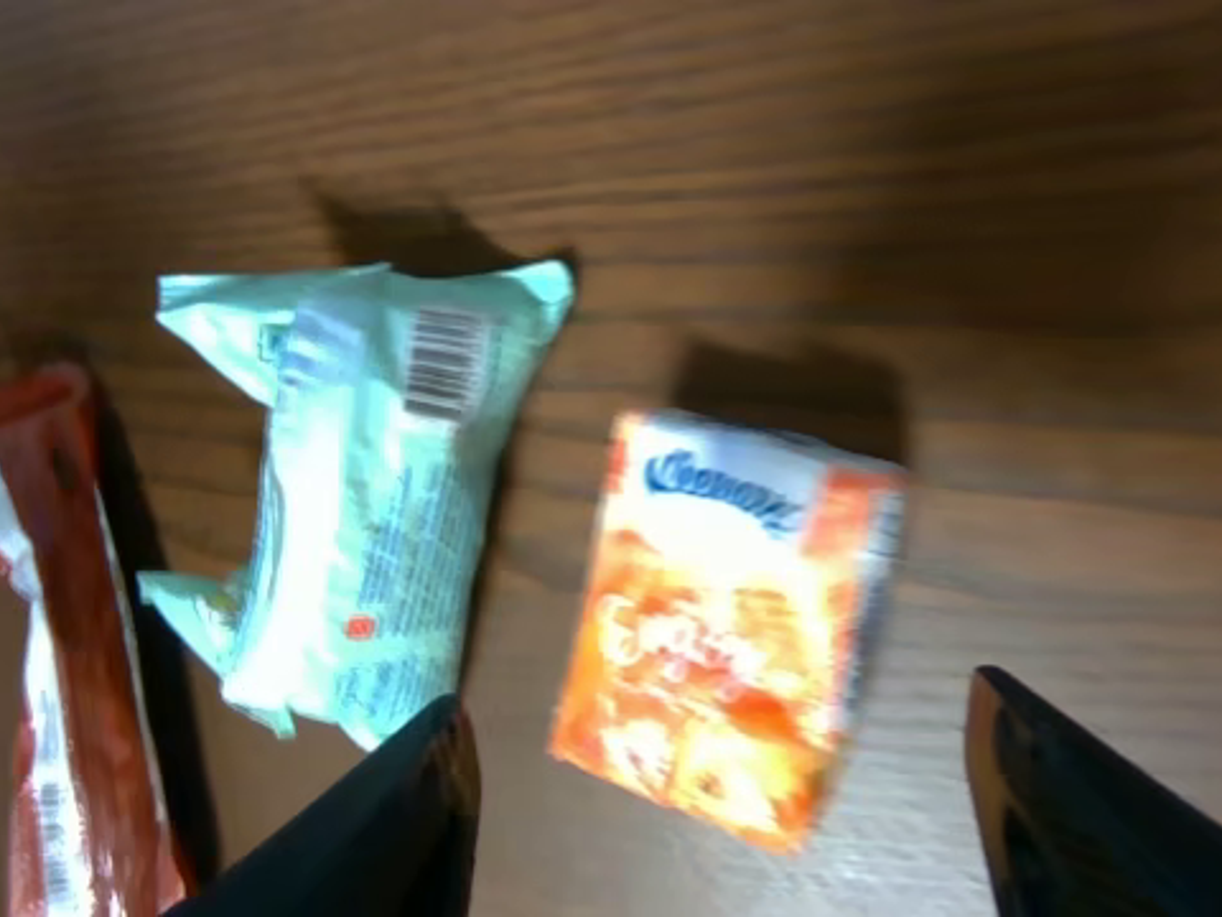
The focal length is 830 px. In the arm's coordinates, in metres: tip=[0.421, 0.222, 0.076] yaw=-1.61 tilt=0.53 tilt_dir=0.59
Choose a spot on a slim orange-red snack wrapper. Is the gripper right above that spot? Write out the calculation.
Slim orange-red snack wrapper: pixel (747, 520)
Going straight down, the gripper lands at: (796, 651)
Error right in the picture ≈ -0.009 m
Error up in the picture ≈ 0.023 m
Picture right, in the arm's axes = (cos(yaw), sin(yaw)) = (cos(-1.61), sin(-1.61)) = (-0.039, -0.999)
Picture up, in the arm's axes = (-sin(yaw), cos(yaw)) = (0.999, -0.039)
Move = error right * picture right + error up * picture up = -0.009 * (-0.039, -0.999) + 0.023 * (0.999, -0.039) = (0.023, 0.008) m
Target = tip + move = (0.421, 0.222) + (0.023, 0.008) = (0.444, 0.230) m
Distance to move = sqrt(0.023^2 + 0.008^2) = 0.024 m
Lined up (within 0.02 m)? 0.024 >= 0.02, so no
